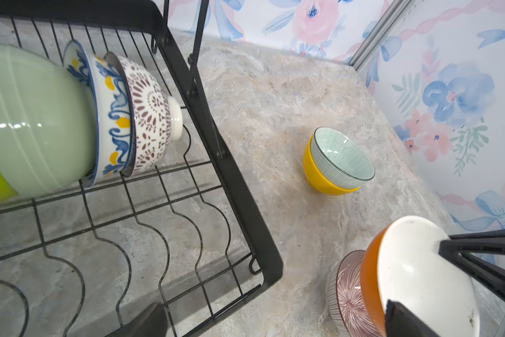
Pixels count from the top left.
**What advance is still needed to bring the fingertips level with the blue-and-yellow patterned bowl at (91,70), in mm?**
126 millimetres forward.

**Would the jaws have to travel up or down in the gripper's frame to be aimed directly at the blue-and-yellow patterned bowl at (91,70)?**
Go up.

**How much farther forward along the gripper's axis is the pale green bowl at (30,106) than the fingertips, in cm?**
Estimated 9.6 centimetres.

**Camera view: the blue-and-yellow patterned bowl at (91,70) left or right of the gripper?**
That's left.

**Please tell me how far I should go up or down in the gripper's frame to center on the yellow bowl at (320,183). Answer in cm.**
The gripper's vertical error to the yellow bowl at (320,183), expressed in its own frame, is 7.2 centimetres down.

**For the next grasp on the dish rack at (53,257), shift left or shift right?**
From what I can see, left.

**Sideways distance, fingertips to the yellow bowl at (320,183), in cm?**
My estimate is 6.4 centimetres right.

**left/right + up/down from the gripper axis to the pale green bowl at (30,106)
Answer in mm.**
The gripper should go 165 millimetres left and 60 millimetres up.

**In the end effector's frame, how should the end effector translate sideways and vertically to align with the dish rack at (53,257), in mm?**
Aligning the claw with the dish rack at (53,257) in the gripper's frame takes 199 millimetres left and 61 millimetres down.

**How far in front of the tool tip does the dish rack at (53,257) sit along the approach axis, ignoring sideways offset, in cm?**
Around 9.1 centimetres forward.

